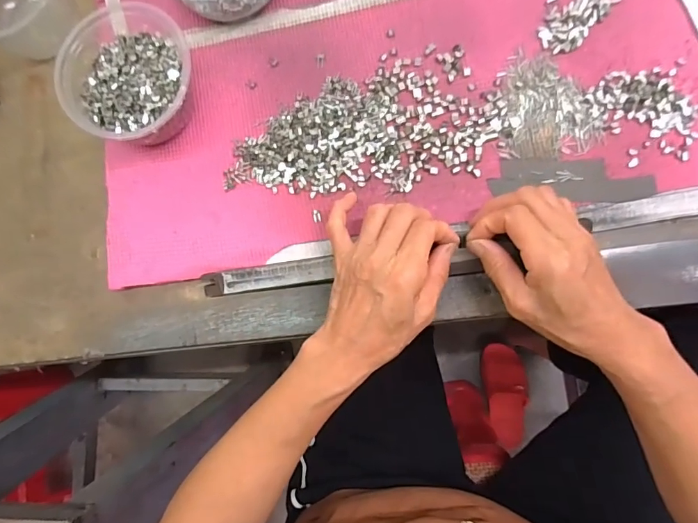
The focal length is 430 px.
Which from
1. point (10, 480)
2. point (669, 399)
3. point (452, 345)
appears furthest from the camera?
point (452, 345)

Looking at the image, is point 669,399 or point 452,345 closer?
point 669,399

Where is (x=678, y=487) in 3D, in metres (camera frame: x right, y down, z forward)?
(0.228, 0.158, 0.312)

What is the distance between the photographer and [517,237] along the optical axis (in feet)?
1.009

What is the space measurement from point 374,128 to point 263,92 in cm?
10.9

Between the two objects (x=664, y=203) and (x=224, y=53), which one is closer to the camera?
(x=664, y=203)

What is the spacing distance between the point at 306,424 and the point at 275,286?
0.380 feet

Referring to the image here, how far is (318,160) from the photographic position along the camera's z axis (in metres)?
0.378

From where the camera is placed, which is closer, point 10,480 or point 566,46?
point 566,46

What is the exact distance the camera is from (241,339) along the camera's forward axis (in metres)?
0.368

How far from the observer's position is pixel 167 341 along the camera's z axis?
373 millimetres

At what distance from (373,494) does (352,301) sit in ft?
0.808

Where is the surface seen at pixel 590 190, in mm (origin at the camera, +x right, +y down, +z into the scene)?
(191, -55, 367)

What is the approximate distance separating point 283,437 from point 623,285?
290 millimetres

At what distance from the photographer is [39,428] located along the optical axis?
0.702 metres

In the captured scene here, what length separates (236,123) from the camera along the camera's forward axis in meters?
0.395

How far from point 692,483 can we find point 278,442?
284mm

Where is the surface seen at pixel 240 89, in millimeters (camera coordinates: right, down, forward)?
(-101, -157, 401)

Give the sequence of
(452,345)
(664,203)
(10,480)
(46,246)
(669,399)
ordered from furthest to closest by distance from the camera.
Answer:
(452,345) > (10,480) > (46,246) > (664,203) > (669,399)

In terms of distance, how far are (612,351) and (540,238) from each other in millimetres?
88

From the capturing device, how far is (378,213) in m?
0.329

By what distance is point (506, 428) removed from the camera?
0.985m

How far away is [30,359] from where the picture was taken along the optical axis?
0.373 meters
